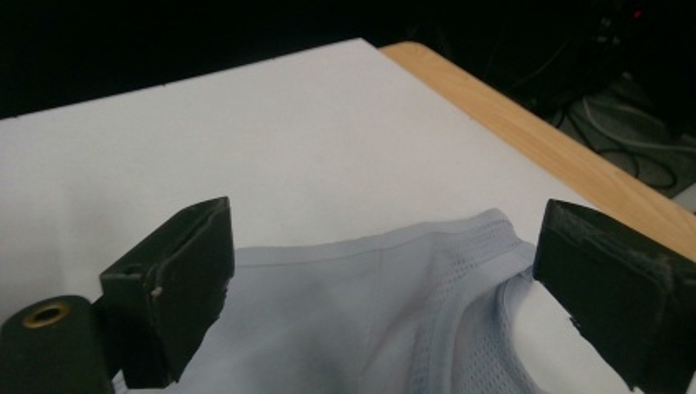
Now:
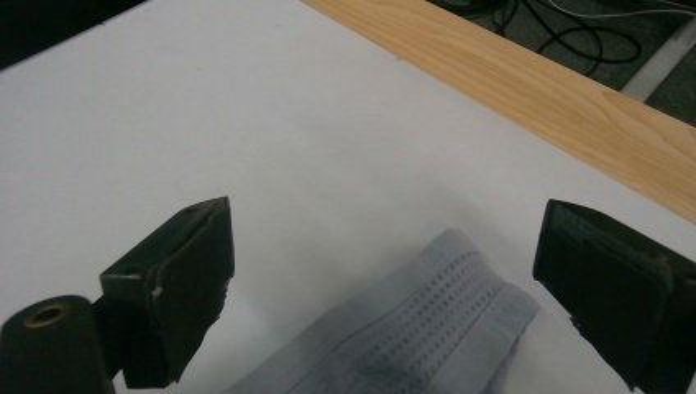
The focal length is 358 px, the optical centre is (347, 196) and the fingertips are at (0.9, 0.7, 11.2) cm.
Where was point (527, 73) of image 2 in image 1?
[560, 148]
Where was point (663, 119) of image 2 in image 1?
[657, 197]
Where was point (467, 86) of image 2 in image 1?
[515, 147]
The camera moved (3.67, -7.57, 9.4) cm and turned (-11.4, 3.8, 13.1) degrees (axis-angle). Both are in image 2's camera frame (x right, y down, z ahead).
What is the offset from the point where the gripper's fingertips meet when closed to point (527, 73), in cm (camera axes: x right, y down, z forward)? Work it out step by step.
Match in image 1: (560, 148)
Lens distortion: small
Without the rotation = (560, 148) rotated by (11.4, -3.8, -13.1) degrees = (516, 30)
Disparity in y = 30 − 73 = -43 px
Pixels from centre = 30 − 196 = -166 px
Depth = (focal length × move down − pixels from centre × move ahead) ÷ disparity = (358 × (-7.57) − (-166) × 9.4) ÷ (-43) = (-2710.06 − (-1560.4)) ÷ (-43) = -1149.66 ÷ (-43) = 26.7 cm
Right of the camera ≈ 13.6 cm
Down from the camera ≈ -9.3 cm
From the fingertips = (right, down, depth) − fingertips = (13.6, -9.3, 26.7) − (0.9, 0.7, 11.2) = (12.7, -10.0, 15.5) cm
Between the fingers? no
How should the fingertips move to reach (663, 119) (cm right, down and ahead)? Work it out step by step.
Match in image 1: (657, 197)
Lens distortion: small
Without the rotation = (657, 197) rotated by (11.4, -3.8, -13.1) degrees = (613, 60)
Disparity in y = 60 − 119 = -59 px
Pixels from centre = 60 − 196 = -136 px
Depth = (focal length × move down − pixels from centre × move ahead) ÷ disparity = (358 × (-7.57) − (-136) × 9.4) ÷ (-59) = (-2710.06 − (-1278.4)) ÷ (-59) = -1431.66 ÷ (-59) = 24.3 cm
Right of the camera ≈ 21.7 cm
Down from the camera ≈ -5.3 cm
From the fingertips = (right, down, depth) − fingertips = (21.7, -5.3, 24.3) − (0.9, 0.7, 11.2) = (20.8, -6.0, 13.1) cm
Between the fingers? no
